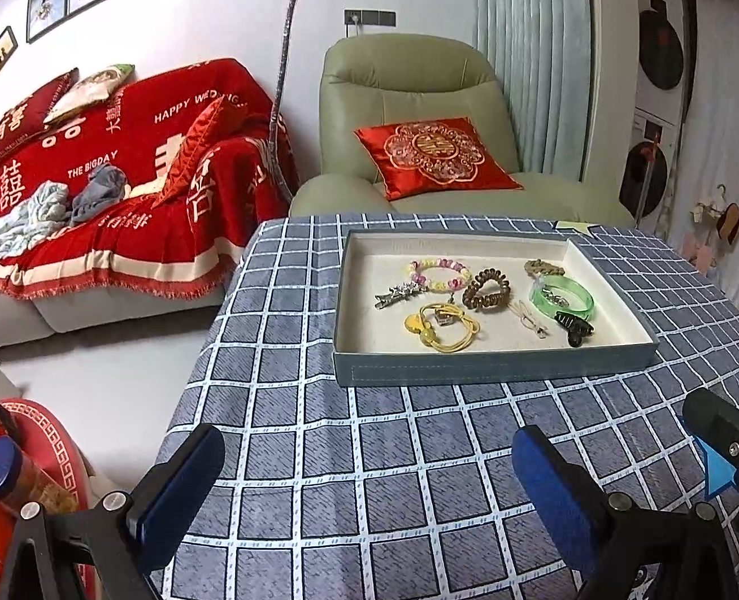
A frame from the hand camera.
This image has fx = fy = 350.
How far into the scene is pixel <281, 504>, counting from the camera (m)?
0.178 m.

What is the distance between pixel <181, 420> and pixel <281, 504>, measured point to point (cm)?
10.4 cm.

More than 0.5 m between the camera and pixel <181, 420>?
No.

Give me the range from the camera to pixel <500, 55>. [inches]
48.8 in.

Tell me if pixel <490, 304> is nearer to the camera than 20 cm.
No.

